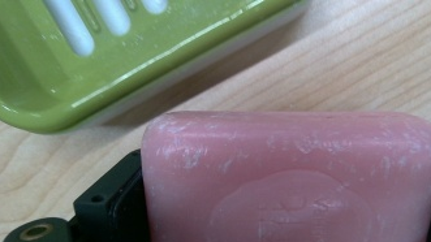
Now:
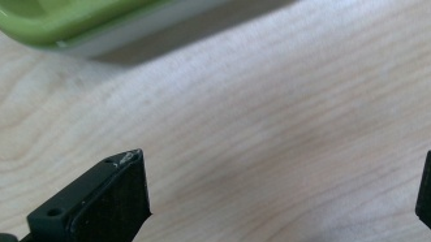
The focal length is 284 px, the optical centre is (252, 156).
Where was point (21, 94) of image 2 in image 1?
[23, 157]
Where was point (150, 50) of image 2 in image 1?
[143, 106]
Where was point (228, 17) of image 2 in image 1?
[216, 69]
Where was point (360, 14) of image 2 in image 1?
[344, 56]
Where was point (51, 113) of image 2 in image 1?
[53, 173]
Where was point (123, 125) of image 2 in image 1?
hidden
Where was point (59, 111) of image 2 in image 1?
[61, 171]
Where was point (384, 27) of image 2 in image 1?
[370, 66]
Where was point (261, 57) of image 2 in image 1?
[251, 105]
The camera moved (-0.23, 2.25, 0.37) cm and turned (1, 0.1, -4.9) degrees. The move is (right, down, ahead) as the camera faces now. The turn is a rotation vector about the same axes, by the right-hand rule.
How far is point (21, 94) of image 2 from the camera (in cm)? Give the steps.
In image 1: (23, 157)
Lens distortion: small
Without the rotation = (23, 157) rotated by (-1, -0.1, 4.9) degrees = (23, 142)
Disparity in y = 142 - 94 = 48 px
Pixels from centre = 142 - 156 = -14 px
Depth = (focal length × move down - pixels from centre × move ahead) / disparity = (284 × 2.25 - (-14) × 0.37) / 48 = (639 - (-5.18)) / 48 = 644.18 / 48 = 13.4 cm
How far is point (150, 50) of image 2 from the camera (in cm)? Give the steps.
In image 1: (143, 106)
Lens distortion: small
Without the rotation = (143, 106) rotated by (-1, -0.1, 4.9) degrees = (147, 102)
Disparity in y = 102 - 50 = 52 px
Pixels from centre = 102 - 156 = -54 px
Depth = (focal length × move down - pixels from centre × move ahead) / disparity = (284 × 2.25 - (-54) × 0.37) / 52 = (639 - (-19.98)) / 52 = 658.98 / 52 = 12.7 cm
